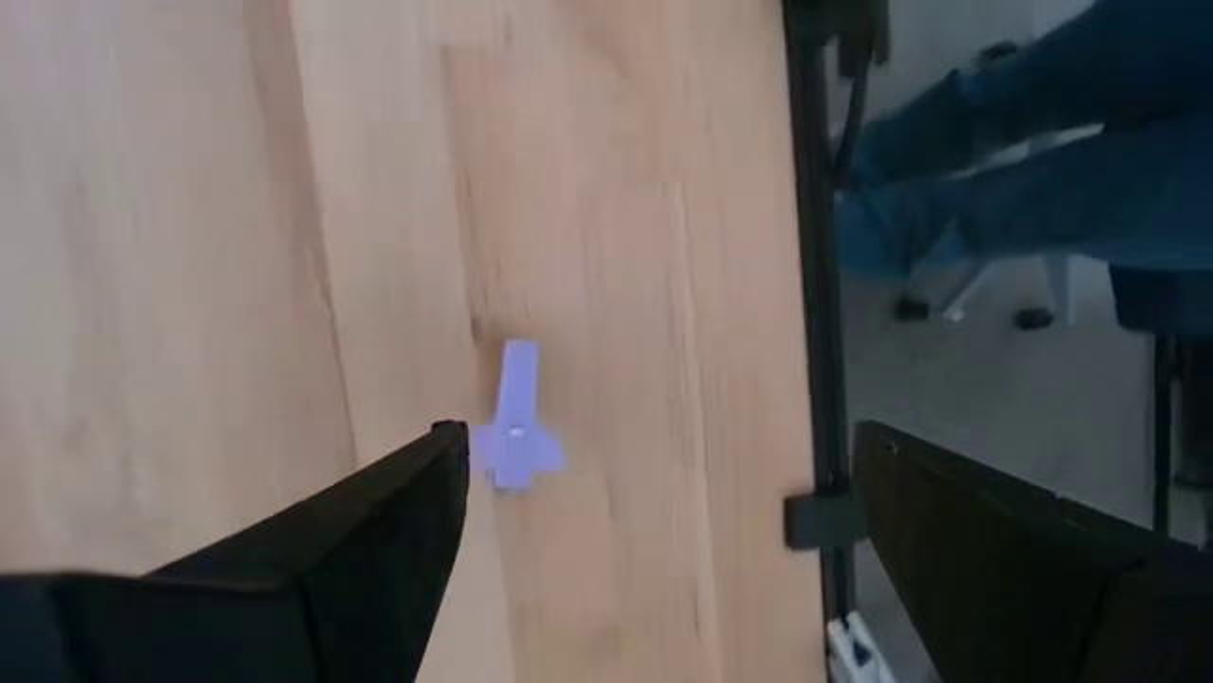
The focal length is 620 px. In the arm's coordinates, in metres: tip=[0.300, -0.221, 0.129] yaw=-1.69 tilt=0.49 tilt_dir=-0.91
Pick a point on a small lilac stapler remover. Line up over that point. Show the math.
Small lilac stapler remover: at (512, 427)
Going straight down, the gripper lands at: (527, 400)
Gap right in the image ≈ -0.007 m
Gap up in the image ≈ -0.009 m
Image right, in the arm's axes = (cos(yaw), sin(yaw)) = (cos(-1.69), sin(-1.69)) = (-0.119, -0.993)
Image up, in the arm's axes = (-sin(yaw), cos(yaw)) = (0.993, -0.119)
Move = gap right × image right + gap up × image up = -0.007 × (-0.119, -0.993) + (-0.009) × (0.993, -0.119) = (-0.008, 0.008) m
Target = tip + move = (0.300, -0.221) + (-0.008, 0.008) = (0.292, -0.213) m
Length of the move = √((-0.008)² + 0.008²) = 0.011 m
Lined up already (within 0.02 m)? 0.011 < 0.02, so yes
